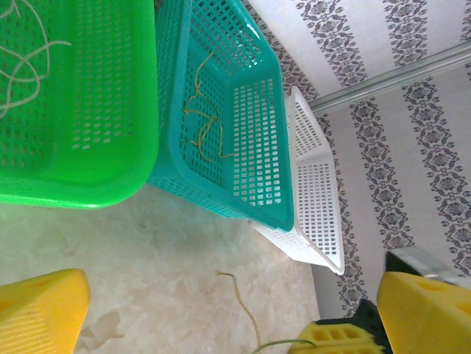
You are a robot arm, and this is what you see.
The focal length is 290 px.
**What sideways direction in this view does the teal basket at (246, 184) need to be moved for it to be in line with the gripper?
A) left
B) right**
A)

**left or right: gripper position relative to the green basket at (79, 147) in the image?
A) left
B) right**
B)

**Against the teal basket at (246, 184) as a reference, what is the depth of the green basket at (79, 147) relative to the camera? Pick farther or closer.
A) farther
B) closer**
B)

